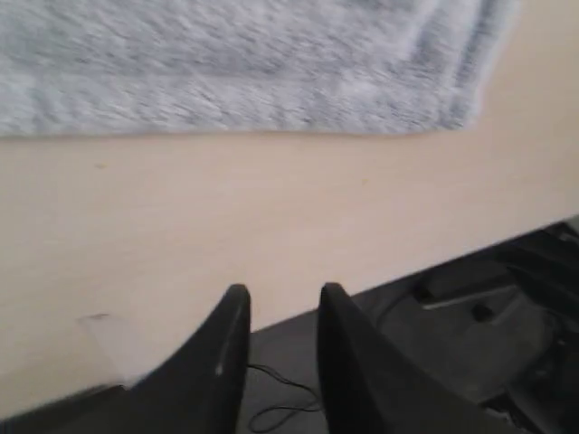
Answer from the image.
What distance along the pointing axis separates the jaws from the towel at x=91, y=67? I need it in meters. A rough figure will do. Digits only.
=> 0.05
Report the towel's offset above or below the gripper's aim line in the tool frame. I need it in meters. A rough figure will do. Digits only. Use signs: + is down.
=> -0.06
How far sideways must you move the gripper to be aligned with the towel? I need it in meters. A rough figure will do. Digits only. Use signs: + is right.
=> -0.06
